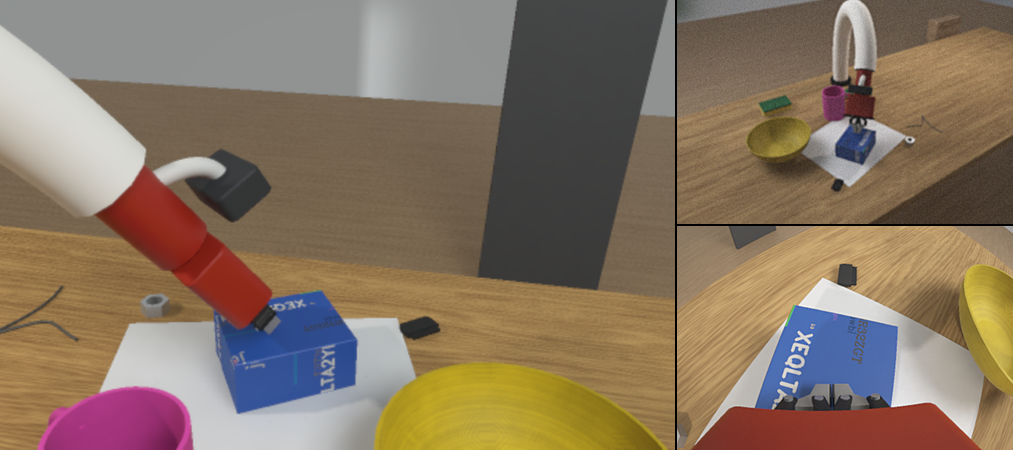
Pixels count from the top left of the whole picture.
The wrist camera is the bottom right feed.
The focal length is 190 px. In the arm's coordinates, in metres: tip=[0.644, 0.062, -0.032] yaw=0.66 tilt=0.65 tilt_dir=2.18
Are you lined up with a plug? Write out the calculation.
Plug: at (847, 275)
Where the gripper would land if lowered vertically: (831, 397)
Error right in the image ≈ 0.024 m
Error up in the image ≈ 0.155 m
Image right, in the arm's axes = (cos(yaw), sin(yaw)) = (cos(0.66), sin(0.66)) = (0.790, 0.613)
Image up, in the arm's axes = (-sin(yaw), cos(yaw)) = (-0.613, 0.790)
Move = error right × image right + error up × image up = 0.024 × (0.790, 0.613) + 0.155 × (-0.613, 0.790) = (-0.076, 0.137) m
New position = tip + move = (0.644, 0.062) + (-0.076, 0.137) = (0.568, 0.199) m
Distance to move = √((-0.076)² + 0.137²) = 0.157 m
Lined up (within 0.02 m)? 0.157 ≥ 0.02, so no
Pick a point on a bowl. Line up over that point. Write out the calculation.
Bowl: at (1006, 333)
Where the gripper would land if lowered vertically: (831, 397)
Error right in the image ≈ 0.266 m
Error up in the image ≈ 0.069 m
Image right, in the arm's axes = (cos(yaw), sin(yaw)) = (cos(0.66), sin(0.66)) = (0.790, 0.613)
Image up, in the arm's axes = (-sin(yaw), cos(yaw)) = (-0.613, 0.790)
Move = error right × image right + error up × image up = 0.266 × (0.790, 0.613) + 0.069 × (-0.613, 0.790) = (0.168, 0.218) m
New position = tip + move = (0.644, 0.062) + (0.168, 0.218) = (0.812, 0.280) m
Distance to move = √(0.168² + 0.218²) = 0.275 m
Already lined up (within 0.02 m)? 0.275 ≥ 0.02, so no
